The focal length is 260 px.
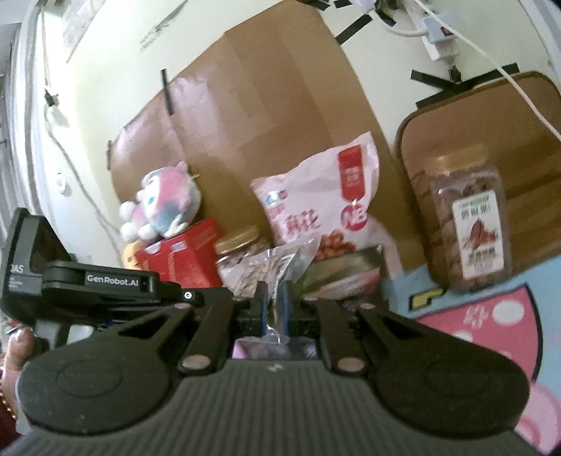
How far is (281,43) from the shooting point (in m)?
0.387

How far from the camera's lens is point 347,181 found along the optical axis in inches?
15.68

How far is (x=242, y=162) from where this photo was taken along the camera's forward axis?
50.7 cm

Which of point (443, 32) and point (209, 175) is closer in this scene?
point (443, 32)

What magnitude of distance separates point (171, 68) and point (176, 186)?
0.292 meters

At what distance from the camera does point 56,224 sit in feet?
2.655

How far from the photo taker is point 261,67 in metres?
0.419

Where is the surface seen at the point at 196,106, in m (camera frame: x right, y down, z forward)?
(-0.169, -0.260, 0.505)

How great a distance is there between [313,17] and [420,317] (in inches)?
19.51

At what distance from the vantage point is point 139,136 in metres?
0.608

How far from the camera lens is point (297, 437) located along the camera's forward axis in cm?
3.5

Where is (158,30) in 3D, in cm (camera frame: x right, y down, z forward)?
(-29.4, -49.4, 47.0)

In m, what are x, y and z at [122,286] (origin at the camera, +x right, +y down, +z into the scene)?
(-0.100, 0.039, 0.148)

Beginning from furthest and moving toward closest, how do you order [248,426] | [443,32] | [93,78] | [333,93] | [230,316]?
[93,78] > [333,93] > [443,32] > [230,316] > [248,426]

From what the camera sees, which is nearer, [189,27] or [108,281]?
[108,281]

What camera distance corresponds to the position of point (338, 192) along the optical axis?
40.1cm

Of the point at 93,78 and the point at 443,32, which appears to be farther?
the point at 93,78

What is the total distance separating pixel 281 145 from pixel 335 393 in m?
0.453

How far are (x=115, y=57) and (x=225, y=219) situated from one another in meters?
0.618

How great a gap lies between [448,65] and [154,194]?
59.9 cm

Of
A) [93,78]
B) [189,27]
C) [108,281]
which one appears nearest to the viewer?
[108,281]

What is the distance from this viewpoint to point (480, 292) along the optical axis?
23.3 centimetres

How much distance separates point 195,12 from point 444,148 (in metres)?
0.579
